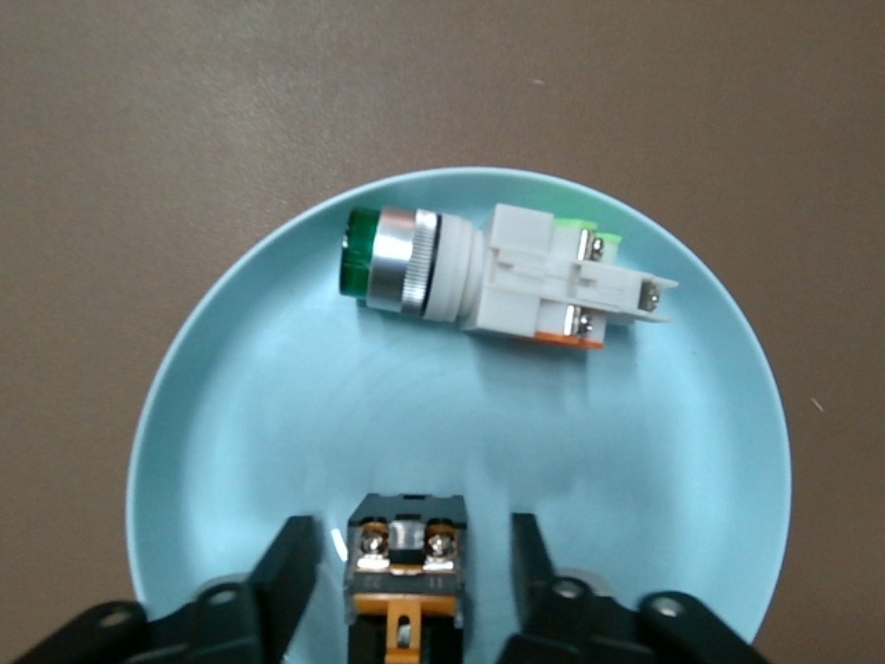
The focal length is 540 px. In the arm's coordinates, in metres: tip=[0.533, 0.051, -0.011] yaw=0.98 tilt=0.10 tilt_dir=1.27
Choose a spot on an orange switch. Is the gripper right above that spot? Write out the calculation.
Orange switch: pixel (404, 574)
Where the gripper would land: (413, 540)
Error right in the image: about -0.003 m
Error up in the image: about 0.008 m, after correcting for the viewing angle (in raw pixels, the point is below the landing spot)
Image right, in the arm's axes = (cos(yaw), sin(yaw)) = (cos(0.98), sin(0.98)) = (0.557, 0.830)
Image up, in the arm's axes = (-sin(yaw), cos(yaw)) = (-0.830, 0.557)
Move = error right * image right + error up * image up = -0.003 * (0.557, 0.830) + 0.008 * (-0.830, 0.557) = (-0.008, 0.002) m
New position = tip + move = (0.533, 0.051) + (-0.008, 0.002) = (0.525, 0.053) m
Length of the move = sqrt((-0.008)^2 + 0.002^2) = 0.008 m
Lined up (within 0.02 m)? 0.008 < 0.02, so yes
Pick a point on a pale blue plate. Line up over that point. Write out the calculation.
Pale blue plate: pixel (249, 358)
Where the gripper would land: (413, 540)
Error right in the image: about -0.045 m
Error up in the image: about 0.058 m
Image right, in the arm's axes = (cos(yaw), sin(yaw)) = (cos(0.98), sin(0.98)) = (0.557, 0.830)
Image up, in the arm's axes = (-sin(yaw), cos(yaw)) = (-0.830, 0.557)
Move = error right * image right + error up * image up = -0.045 * (0.557, 0.830) + 0.058 * (-0.830, 0.557) = (-0.073, -0.005) m
New position = tip + move = (0.533, 0.051) + (-0.073, -0.005) = (0.460, 0.046) m
Length of the move = sqrt((-0.073)^2 + (-0.005)^2) = 0.073 m
Already lined up (within 0.02 m)? 0.073 >= 0.02, so no
